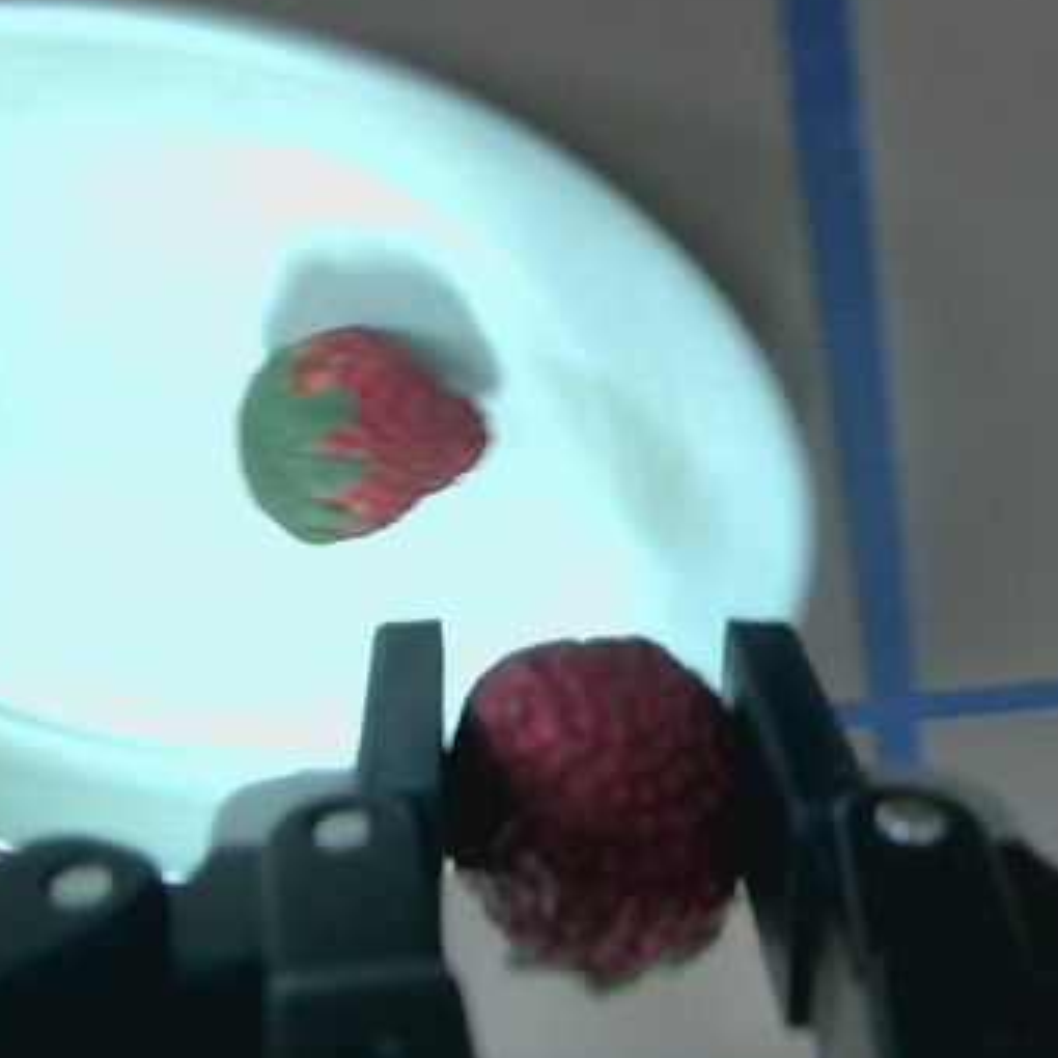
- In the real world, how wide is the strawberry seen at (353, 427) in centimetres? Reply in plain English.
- roughly 3.1 cm
